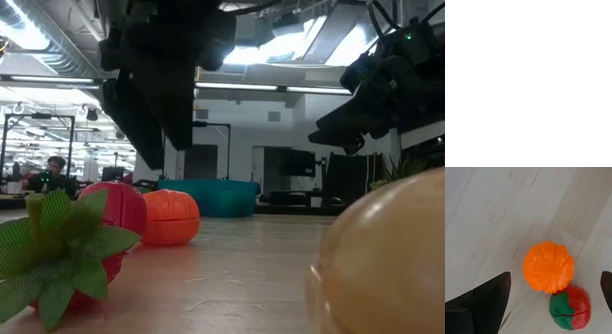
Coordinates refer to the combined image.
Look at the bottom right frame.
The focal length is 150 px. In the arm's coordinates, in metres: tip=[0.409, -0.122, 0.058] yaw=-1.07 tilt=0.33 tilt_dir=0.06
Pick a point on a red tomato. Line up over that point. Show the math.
Red tomato: at (569, 307)
Going straight down, the gripper lands at: (546, 272)
Gap right in the picture ≈ 0.019 m
Gap up in the picture ≈ -0.031 m
Picture right, in the arm's axes = (cos(yaw), sin(yaw)) = (cos(-1.07), sin(-1.07)) = (0.480, -0.877)
Picture up, in the arm's axes = (-sin(yaw), cos(yaw)) = (0.877, 0.480)
Move = gap right * picture right + gap up * picture up = 0.019 * (0.480, -0.877) + (-0.031) * (0.877, 0.480) = (-0.018, -0.032) m
Goal = tip + move = (0.409, -0.122) + (-0.018, -0.032) = (0.391, -0.154) m
Length of the move = sqrt((-0.018)^2 + (-0.032)^2) = 0.037 m
Already lined up (within 0.02 m)? 0.037 >= 0.02, so no
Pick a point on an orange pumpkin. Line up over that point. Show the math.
Orange pumpkin: at (548, 266)
Going straight down, the gripper lands at: (546, 272)
Gap right in the picture ≈ 0.002 m
Gap up in the picture ≈ 0.005 m
Picture right, in the arm's axes = (cos(yaw), sin(yaw)) = (cos(-1.07), sin(-1.07)) = (0.480, -0.877)
Picture up, in the arm's axes = (-sin(yaw), cos(yaw)) = (0.877, 0.480)
Move = gap right * picture right + gap up * picture up = 0.002 * (0.480, -0.877) + 0.005 * (0.877, 0.480) = (0.005, 0.001) m
Goal = tip + move = (0.409, -0.122) + (0.005, 0.001) = (0.414, -0.121) m
Length of the move = sqrt(0.005^2 + 0.001^2) = 0.005 m
Already lined up (within 0.02 m)? 0.005 < 0.02, so yes
